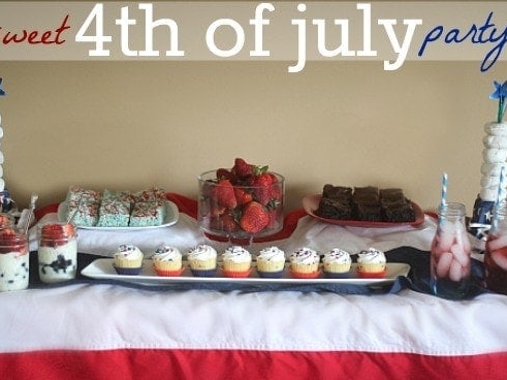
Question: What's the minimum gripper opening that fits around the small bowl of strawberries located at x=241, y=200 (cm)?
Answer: About 15.6 cm

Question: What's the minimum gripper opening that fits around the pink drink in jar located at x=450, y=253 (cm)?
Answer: About 6.4 cm

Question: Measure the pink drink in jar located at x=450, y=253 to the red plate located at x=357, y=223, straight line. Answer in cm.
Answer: About 30.8 cm

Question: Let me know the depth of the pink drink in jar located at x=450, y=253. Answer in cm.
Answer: About 177.2 cm

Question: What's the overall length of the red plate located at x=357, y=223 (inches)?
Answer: About 9.5 in

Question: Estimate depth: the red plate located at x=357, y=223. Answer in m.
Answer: About 2.052 m

